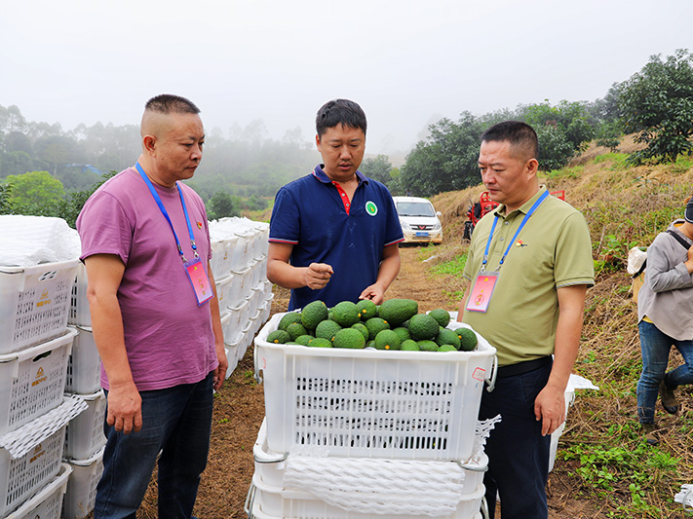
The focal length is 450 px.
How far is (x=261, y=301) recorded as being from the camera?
23.7 ft

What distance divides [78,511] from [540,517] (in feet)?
9.16

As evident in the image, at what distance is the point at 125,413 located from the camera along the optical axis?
75.2 inches

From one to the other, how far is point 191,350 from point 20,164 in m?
28.6

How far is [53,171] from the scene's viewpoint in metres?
26.9

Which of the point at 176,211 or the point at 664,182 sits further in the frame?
the point at 664,182

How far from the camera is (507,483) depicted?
2.05m

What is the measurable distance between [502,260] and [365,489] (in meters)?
1.23

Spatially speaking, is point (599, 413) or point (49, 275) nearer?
point (49, 275)

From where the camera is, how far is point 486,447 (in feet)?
6.94

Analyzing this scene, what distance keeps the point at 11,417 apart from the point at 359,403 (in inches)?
81.3

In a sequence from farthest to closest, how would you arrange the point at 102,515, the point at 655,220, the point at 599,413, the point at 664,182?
the point at 664,182 > the point at 655,220 > the point at 599,413 > the point at 102,515

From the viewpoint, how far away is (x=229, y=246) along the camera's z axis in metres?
5.01

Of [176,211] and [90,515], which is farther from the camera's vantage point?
[90,515]

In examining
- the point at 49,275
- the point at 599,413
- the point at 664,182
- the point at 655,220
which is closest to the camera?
the point at 49,275

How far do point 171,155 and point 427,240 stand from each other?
1546 cm

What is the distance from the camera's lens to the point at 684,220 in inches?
150

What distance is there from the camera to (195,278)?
2.20m

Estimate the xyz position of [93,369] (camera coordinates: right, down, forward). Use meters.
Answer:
(-1.64, 0.71, 2.92)

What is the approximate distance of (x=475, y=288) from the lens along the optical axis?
7.27 ft

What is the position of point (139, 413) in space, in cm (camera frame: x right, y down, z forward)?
(-89, 66, 195)

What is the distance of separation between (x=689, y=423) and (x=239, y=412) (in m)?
4.17

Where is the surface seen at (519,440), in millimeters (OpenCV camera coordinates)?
(786, 822, 2041)
